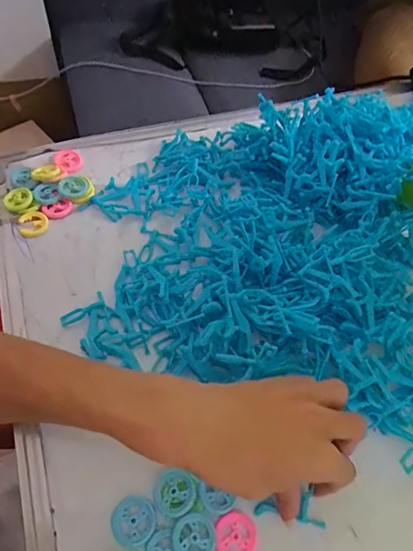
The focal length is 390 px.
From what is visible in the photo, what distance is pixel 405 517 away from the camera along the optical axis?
0.284 m

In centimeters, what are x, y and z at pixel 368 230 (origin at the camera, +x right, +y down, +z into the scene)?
(15.8, -4.4, 37.7)

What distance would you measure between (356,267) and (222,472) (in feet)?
0.694

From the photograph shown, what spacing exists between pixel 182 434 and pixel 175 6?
1029 millimetres

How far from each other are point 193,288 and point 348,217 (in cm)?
17.7

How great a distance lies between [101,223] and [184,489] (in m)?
0.263

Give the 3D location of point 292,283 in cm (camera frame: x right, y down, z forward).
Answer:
(7.8, 0.7, 35.2)

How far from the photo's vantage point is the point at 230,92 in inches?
34.72

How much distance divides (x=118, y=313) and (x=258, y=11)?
3.120 ft

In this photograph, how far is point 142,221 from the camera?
405 millimetres

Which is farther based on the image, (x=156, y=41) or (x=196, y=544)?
(x=156, y=41)

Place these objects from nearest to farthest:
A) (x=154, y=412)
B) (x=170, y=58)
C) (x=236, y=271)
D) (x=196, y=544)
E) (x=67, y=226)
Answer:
(x=154, y=412), (x=196, y=544), (x=236, y=271), (x=67, y=226), (x=170, y=58)

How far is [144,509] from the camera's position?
0.889ft

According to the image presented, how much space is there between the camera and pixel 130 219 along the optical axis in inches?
16.03

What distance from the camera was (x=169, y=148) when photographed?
1.495 ft

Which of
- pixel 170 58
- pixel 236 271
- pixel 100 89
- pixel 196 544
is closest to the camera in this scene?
pixel 196 544

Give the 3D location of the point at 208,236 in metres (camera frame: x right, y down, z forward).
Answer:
(0.002, -0.038, 0.378)

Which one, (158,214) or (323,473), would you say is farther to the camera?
(158,214)

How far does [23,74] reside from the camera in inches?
42.94

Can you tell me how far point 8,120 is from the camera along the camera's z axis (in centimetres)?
103.5

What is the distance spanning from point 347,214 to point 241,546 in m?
0.306

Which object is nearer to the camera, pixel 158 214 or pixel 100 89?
pixel 158 214

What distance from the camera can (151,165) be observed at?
0.446 metres
